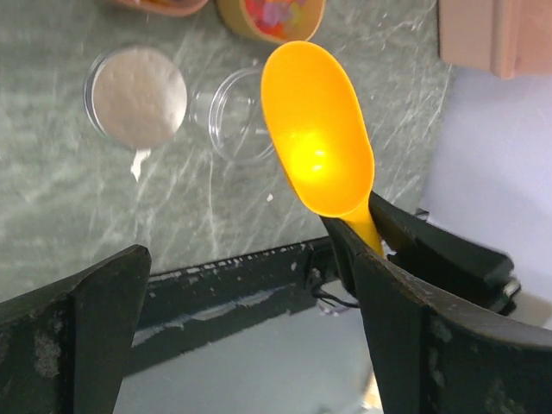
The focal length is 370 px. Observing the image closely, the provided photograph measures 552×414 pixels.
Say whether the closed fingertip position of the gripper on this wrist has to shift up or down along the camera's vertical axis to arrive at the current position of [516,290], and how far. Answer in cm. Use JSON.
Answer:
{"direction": "down", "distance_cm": 3.1}

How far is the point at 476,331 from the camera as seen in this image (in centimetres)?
6.9

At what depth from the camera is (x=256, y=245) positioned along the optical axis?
18.76 inches

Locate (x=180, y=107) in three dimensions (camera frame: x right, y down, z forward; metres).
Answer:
(-0.084, -0.088, 0.327)

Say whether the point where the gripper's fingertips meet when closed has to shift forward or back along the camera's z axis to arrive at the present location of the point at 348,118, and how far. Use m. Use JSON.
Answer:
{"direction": "forward", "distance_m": 0.087}

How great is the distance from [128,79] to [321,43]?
9.34 inches

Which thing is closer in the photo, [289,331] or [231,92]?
[231,92]

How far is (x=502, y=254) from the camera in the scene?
22.1 cm

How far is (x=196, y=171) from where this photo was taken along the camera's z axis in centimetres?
37.5

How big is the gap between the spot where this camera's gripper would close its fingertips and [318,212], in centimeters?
11.2

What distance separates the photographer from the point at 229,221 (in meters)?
0.43

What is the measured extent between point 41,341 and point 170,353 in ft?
1.27

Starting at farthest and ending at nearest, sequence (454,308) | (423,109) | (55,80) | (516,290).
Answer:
1. (423,109)
2. (55,80)
3. (516,290)
4. (454,308)

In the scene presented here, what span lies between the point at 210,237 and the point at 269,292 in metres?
0.15

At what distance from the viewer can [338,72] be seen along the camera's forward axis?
0.21 meters

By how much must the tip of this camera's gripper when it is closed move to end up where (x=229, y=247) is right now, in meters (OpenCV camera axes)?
(-0.045, 0.030, 0.296)

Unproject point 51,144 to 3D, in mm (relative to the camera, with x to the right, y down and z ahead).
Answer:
(-171, -48, 277)

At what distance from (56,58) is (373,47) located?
387 mm

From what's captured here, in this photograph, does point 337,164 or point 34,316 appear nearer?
point 34,316

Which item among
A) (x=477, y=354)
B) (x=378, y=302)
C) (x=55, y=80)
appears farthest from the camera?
(x=55, y=80)

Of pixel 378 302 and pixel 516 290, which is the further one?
pixel 516 290

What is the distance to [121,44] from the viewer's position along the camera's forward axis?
28.7 centimetres

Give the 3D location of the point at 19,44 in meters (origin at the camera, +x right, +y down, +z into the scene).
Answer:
(-0.172, -0.109, 0.243)

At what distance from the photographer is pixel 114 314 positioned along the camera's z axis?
0.11m

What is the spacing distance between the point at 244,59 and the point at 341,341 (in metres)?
0.58

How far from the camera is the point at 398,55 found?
1.786 feet

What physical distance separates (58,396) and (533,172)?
78.4 centimetres
